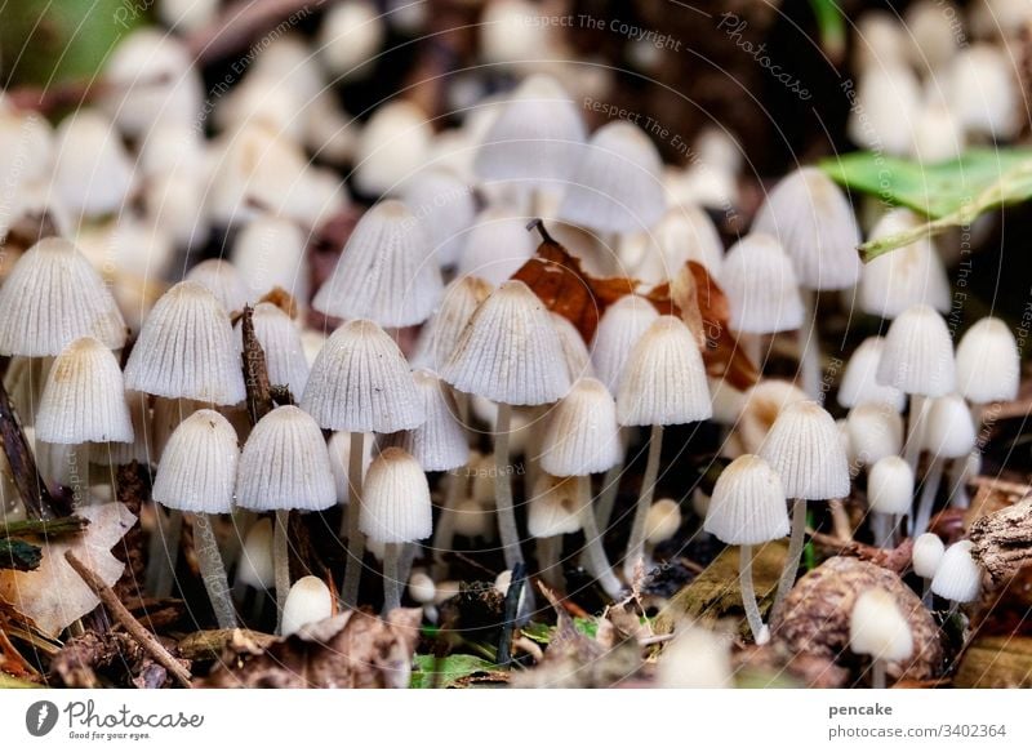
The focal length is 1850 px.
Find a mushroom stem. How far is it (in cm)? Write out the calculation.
Pixel: (354, 521)
Endpoints: (351, 606), (356, 431)
Size in the image = sqrt((356 - 351)^2 + (606 - 431)^2) = 175 px
True size ≈ 1.6 cm
Distance = focal length * true size / size in the image = 1850 * 1.6 / 175 = 16.9 cm
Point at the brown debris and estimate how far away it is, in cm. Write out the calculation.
Pixel: (835, 608)
Endpoints: (786, 599), (939, 639)
Size in the image = sqrt((939 - 786)^2 + (639 - 599)^2) = 158 px
True size ≈ 1.4 cm
Distance = focal length * true size / size in the image = 1850 * 1.4 / 158 = 16.4 cm
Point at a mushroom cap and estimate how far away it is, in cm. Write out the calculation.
Pixel: (510, 351)
Endpoints: (501, 285), (517, 404)
Size in the image = sqrt((517 - 501)^2 + (404 - 285)^2) = 120 px
True size ≈ 1.1 cm
Distance = focal length * true size / size in the image = 1850 * 1.1 / 120 = 17.0 cm
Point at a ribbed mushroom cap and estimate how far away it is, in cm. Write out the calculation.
Pixel: (383, 271)
Endpoints: (356, 317), (416, 217)
Size in the image = sqrt((416 - 356)^2 + (317 - 217)^2) = 117 px
True size ≈ 1.1 cm
Distance = focal length * true size / size in the image = 1850 * 1.1 / 117 = 17.4 cm
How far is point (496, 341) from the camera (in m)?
0.16
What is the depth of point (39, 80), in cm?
20.4
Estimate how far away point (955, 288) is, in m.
0.20
